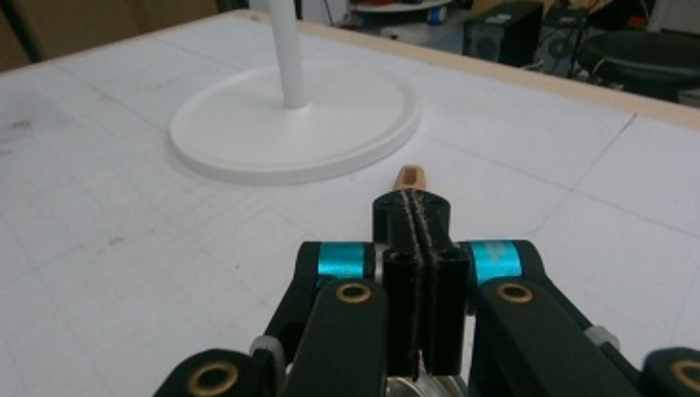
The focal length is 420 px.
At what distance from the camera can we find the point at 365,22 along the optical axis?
2.803m

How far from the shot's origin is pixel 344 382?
49 millimetres

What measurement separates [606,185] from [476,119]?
114mm

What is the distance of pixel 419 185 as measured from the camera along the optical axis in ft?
0.816

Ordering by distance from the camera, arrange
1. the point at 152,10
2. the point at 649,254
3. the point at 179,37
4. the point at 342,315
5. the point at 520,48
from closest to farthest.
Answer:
1. the point at 342,315
2. the point at 649,254
3. the point at 179,37
4. the point at 520,48
5. the point at 152,10

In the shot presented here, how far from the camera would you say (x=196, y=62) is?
19.81 inches

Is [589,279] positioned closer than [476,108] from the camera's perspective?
Yes

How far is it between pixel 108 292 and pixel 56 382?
4.9cm

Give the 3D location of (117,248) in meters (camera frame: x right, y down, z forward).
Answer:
(-0.134, 0.029, 0.244)

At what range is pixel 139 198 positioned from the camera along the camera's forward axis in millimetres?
284

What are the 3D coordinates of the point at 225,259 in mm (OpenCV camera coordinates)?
(-68, 34, 228)

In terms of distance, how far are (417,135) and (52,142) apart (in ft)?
1.009

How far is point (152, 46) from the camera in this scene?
57.1cm

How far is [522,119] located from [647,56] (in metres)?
0.827

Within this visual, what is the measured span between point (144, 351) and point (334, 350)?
0.165 m

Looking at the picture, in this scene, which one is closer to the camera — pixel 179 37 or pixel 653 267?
pixel 653 267

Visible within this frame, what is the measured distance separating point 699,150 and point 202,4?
208.0cm

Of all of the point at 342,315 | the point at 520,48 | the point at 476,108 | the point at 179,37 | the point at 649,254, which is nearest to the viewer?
the point at 342,315

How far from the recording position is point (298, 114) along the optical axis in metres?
0.339

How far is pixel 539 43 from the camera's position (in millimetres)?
1536

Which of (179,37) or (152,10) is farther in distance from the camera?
(152,10)

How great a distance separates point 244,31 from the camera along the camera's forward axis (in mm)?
600

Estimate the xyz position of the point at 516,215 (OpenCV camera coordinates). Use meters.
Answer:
(0.096, 0.010, 0.235)
